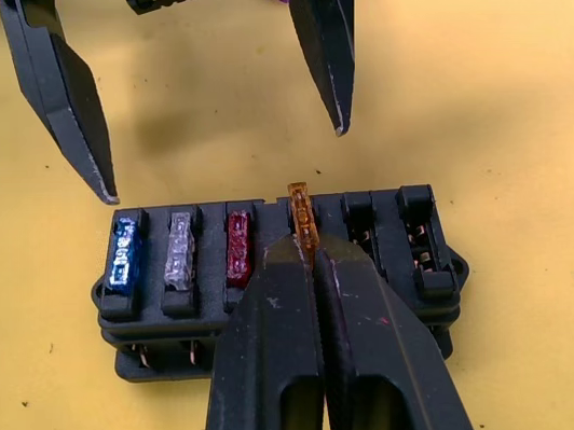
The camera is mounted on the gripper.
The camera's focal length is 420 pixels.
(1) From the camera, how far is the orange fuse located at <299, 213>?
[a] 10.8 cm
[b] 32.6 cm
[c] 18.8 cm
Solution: [a] 10.8 cm
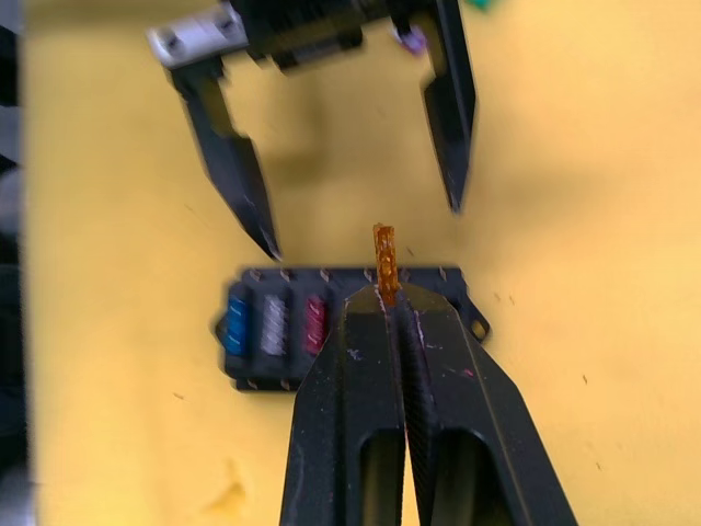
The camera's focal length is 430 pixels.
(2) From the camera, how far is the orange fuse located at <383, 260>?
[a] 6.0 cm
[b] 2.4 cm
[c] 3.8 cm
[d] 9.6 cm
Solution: [d] 9.6 cm
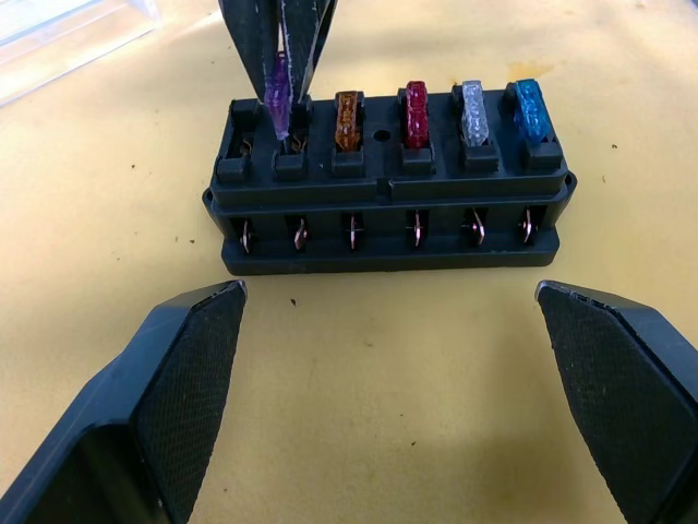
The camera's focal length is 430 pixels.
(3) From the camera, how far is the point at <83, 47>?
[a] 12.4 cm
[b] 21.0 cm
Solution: [b] 21.0 cm
